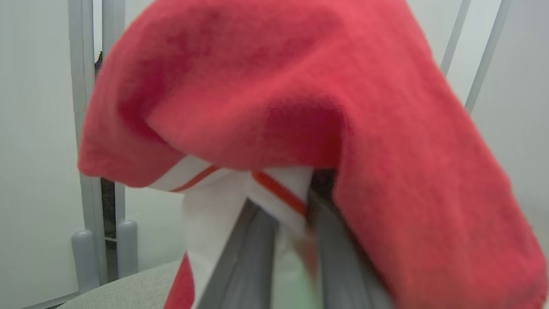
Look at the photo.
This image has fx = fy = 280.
- the spot at (54, 258) depth estimate (centimetres): 58.4
- camera depth of the spot at (125, 12) (centimetres): 46.1
- the spot at (510, 132) camera range (centimetres): 78.7
- further back: the spot at (109, 249) or the spot at (30, 117): spot at (109, 249)
- sensor-to-spot at (58, 184) distance (centimetres): 53.0
- straight-line distance the spot at (54, 258) to the spot at (30, 117) (centimetres): 29.2
- measured depth of the spot at (455, 17) (centimetres): 85.3
